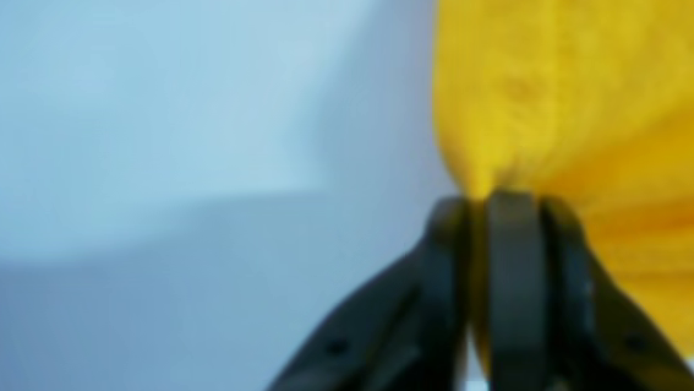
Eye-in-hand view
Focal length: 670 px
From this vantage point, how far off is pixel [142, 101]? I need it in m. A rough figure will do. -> ~0.17 m
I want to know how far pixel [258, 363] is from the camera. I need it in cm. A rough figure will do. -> ~17 cm
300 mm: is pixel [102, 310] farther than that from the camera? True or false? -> false
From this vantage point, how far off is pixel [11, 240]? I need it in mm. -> ~195 mm
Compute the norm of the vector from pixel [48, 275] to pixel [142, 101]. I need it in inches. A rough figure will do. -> ~2 in
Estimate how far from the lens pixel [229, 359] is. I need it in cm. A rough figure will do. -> ~17 cm
